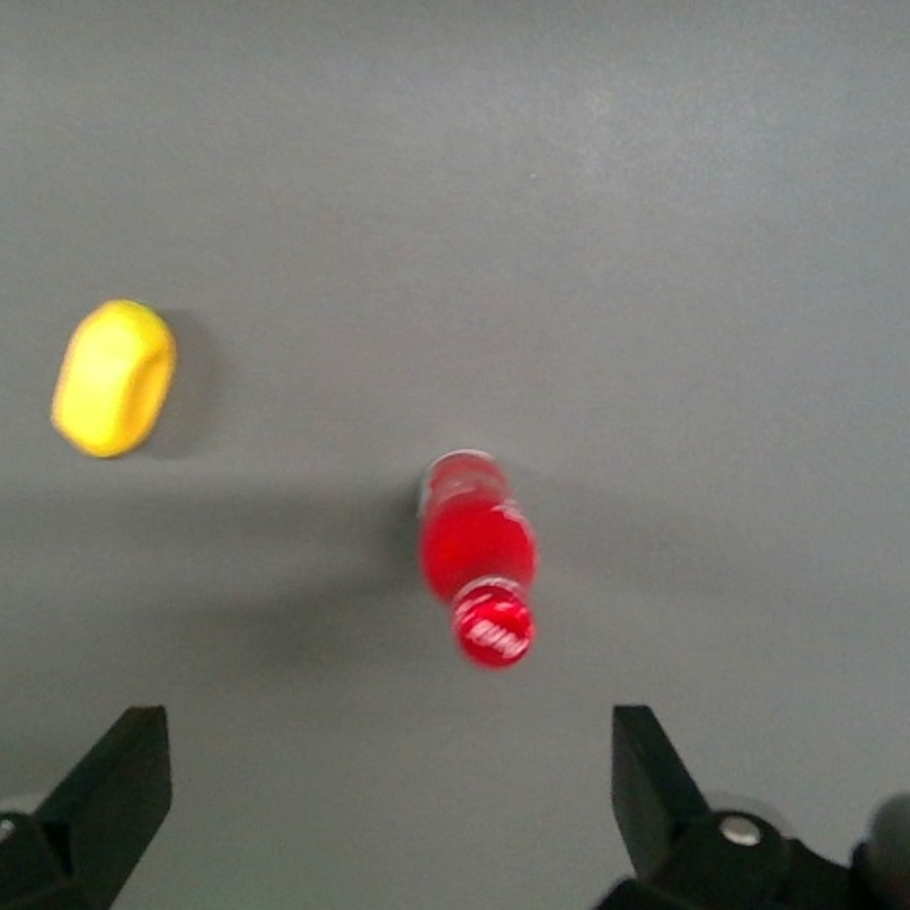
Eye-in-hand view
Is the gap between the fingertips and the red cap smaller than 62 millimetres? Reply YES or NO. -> NO
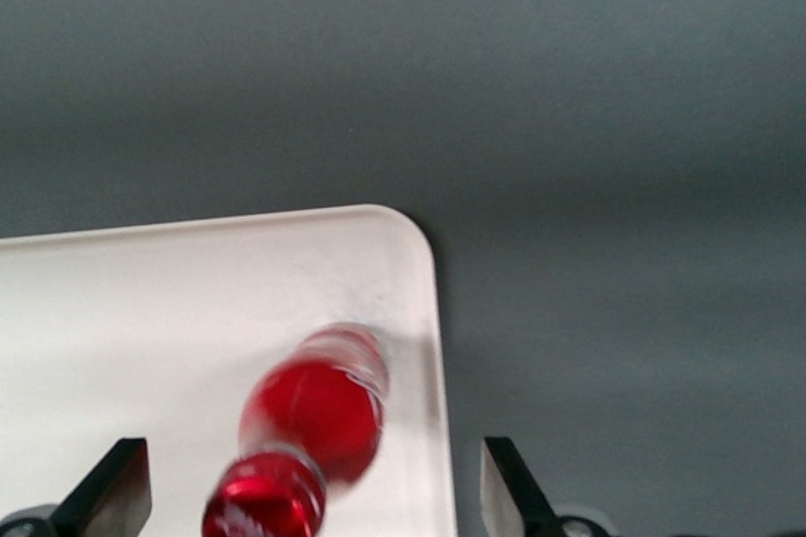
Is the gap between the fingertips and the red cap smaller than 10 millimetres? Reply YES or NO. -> NO
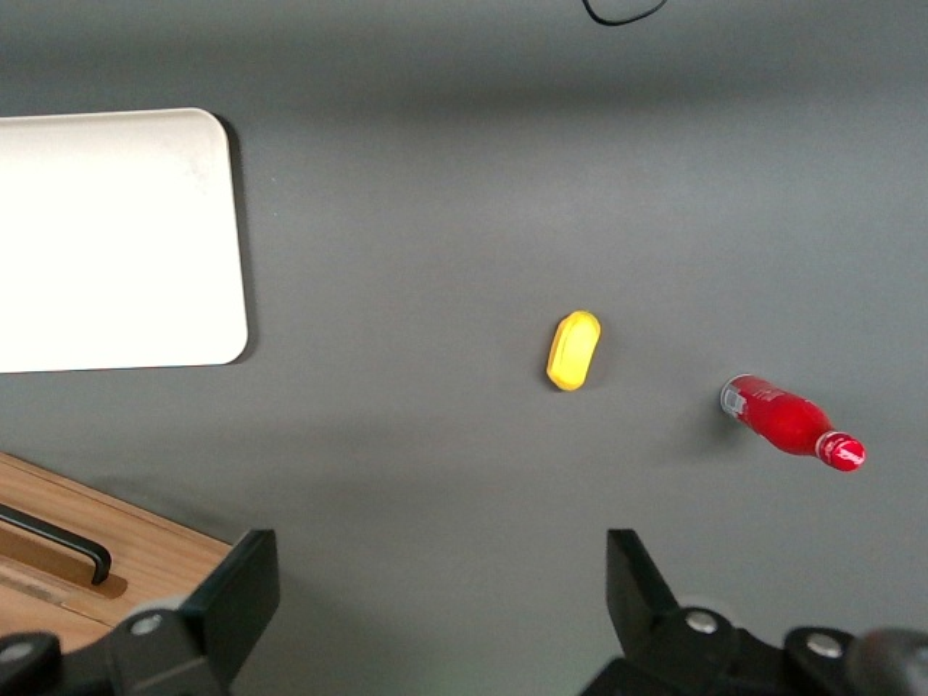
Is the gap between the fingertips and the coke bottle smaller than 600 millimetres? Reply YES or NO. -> YES
